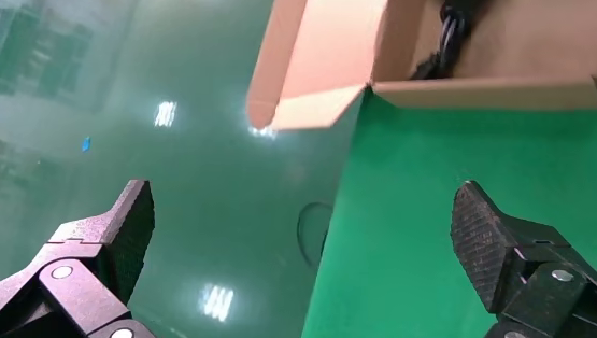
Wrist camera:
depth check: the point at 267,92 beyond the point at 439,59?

Yep.

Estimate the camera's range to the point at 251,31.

It's about 179.4 centimetres away.

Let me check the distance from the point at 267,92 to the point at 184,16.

Just about 172.0 centimetres.

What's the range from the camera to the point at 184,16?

I'd say 212.2 centimetres.

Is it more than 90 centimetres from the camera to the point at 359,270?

Nope.

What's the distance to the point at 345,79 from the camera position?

Roughly 49.4 centimetres from the viewpoint.

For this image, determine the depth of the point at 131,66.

Roughly 233.2 centimetres from the viewpoint.

